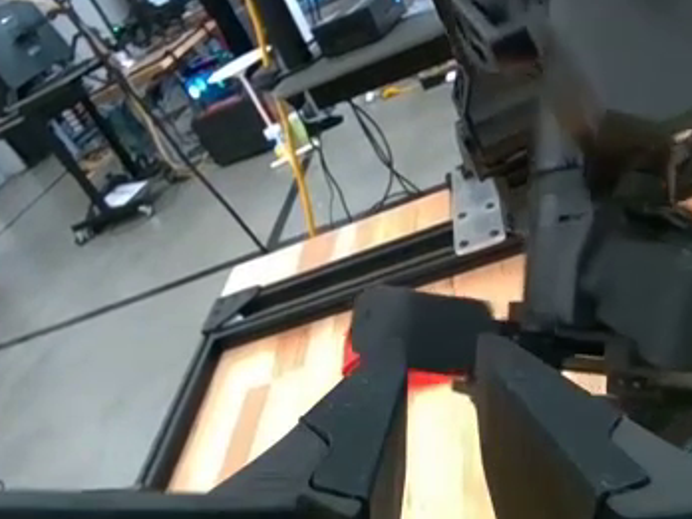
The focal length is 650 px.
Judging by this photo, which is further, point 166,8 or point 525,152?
point 166,8

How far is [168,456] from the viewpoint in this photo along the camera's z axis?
594 mm

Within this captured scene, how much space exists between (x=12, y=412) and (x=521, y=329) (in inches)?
126.25

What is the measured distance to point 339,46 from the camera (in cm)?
99.9

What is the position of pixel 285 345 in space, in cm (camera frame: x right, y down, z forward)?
(-6.1, 8.8, 67.3)

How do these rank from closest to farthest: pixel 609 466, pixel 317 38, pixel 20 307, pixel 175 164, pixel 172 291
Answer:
pixel 609 466 < pixel 317 38 < pixel 172 291 < pixel 20 307 < pixel 175 164

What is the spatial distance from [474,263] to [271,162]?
3727 mm

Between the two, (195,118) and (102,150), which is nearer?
(195,118)

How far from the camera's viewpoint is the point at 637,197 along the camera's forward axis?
238 mm

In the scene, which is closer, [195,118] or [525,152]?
[525,152]

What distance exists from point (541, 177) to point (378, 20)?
2.513ft

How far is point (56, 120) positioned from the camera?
14.621 feet

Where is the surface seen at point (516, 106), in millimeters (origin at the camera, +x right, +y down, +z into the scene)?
(141, -126, 521)

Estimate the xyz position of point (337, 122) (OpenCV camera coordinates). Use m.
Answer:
(-0.014, -0.242, 1.139)

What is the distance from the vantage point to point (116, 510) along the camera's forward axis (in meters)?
0.036

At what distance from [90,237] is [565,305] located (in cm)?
484.1

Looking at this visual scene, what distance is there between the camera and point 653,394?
9.75 inches

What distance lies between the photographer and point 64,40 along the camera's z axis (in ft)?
13.950

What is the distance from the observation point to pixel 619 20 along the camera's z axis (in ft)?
0.595

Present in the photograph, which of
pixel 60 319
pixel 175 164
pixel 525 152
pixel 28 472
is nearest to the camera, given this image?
pixel 525 152

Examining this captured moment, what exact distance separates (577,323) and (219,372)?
51.0cm

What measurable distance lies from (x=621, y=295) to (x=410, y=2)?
2.950ft

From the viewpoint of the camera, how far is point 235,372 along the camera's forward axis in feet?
2.219
